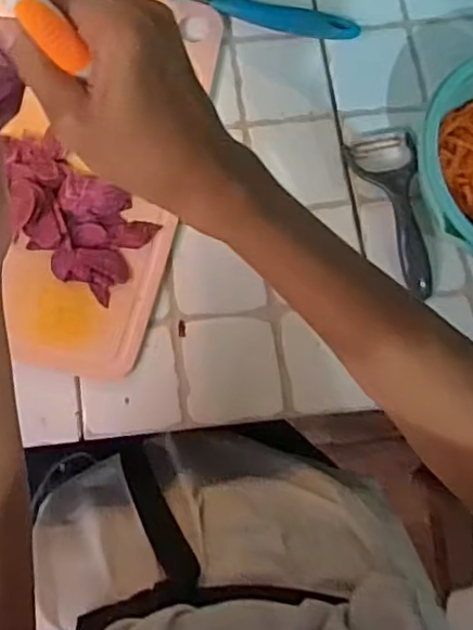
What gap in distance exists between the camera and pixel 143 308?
1.812ft

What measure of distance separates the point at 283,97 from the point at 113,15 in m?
0.361

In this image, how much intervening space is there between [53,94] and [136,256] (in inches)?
11.40

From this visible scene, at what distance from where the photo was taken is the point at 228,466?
0.597 metres

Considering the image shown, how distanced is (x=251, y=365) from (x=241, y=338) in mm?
23

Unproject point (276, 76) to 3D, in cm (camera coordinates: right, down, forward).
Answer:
(3.7, -22.1, 57.6)

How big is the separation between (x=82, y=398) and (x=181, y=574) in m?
0.144

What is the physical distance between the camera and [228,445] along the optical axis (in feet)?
2.075

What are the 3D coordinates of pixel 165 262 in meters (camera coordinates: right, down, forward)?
(-0.062, -0.047, 0.554)

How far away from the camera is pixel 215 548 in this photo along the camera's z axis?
516 mm

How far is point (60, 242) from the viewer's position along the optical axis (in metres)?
0.527

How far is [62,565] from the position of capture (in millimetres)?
547

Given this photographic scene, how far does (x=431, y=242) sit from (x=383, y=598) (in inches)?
10.58

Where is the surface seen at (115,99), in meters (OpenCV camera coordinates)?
(-0.050, -0.089, 0.252)

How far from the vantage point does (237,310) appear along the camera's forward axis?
1.870 ft

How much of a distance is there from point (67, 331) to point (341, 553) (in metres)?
0.253

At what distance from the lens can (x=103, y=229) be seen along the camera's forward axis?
53.9 cm

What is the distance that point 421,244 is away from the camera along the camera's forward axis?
578mm
